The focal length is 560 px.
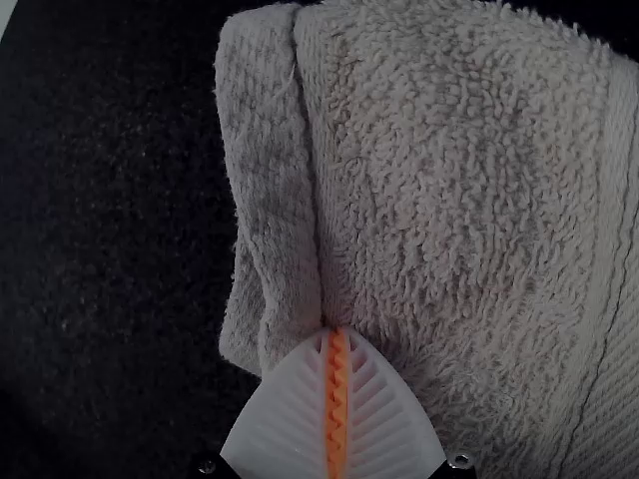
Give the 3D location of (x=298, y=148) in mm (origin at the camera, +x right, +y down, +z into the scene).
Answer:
(-7, -25, 137)

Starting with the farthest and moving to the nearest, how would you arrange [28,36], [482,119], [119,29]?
1. [28,36]
2. [119,29]
3. [482,119]

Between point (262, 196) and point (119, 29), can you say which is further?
point (119, 29)

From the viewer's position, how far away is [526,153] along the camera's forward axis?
116 millimetres

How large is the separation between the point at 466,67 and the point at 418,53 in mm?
12

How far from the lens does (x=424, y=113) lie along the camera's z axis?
0.123 meters

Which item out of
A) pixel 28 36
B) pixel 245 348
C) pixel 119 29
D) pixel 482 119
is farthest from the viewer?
pixel 28 36

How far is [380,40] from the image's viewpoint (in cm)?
12.4

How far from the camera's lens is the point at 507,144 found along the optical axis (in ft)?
0.384

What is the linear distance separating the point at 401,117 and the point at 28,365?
0.223 metres

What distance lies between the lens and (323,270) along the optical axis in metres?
0.141

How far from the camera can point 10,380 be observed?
0.827 ft

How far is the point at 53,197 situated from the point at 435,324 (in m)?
0.185

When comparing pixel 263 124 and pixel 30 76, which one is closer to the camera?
pixel 263 124

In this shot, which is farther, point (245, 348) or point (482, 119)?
point (245, 348)

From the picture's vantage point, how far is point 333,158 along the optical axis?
0.135 m

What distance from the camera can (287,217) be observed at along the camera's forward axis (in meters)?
0.138

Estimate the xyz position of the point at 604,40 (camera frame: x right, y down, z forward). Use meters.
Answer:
(0.068, -0.051, 0.108)

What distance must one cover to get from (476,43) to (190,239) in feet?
0.349

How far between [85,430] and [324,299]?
139 millimetres

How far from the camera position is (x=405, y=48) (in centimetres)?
12.3

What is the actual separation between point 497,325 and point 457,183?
0.114ft

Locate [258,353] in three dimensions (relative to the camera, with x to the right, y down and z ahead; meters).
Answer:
(-0.019, 0.028, 0.147)
